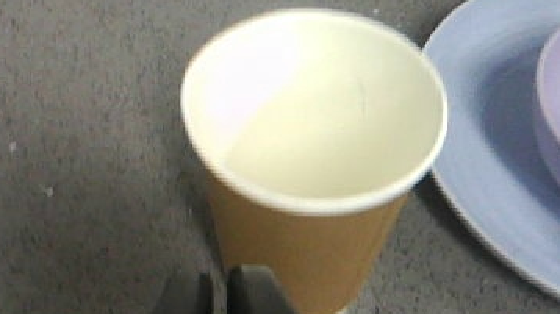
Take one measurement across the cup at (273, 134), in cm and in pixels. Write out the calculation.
Physical size ≈ 8.7 cm
Opposite edges: (183, 82), (401, 208)
Size in pixels = √((401 − 183)² + (208 − 82)²) = 252 px
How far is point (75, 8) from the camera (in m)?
0.474
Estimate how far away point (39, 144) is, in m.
0.412
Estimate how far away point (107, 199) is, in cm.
39.0
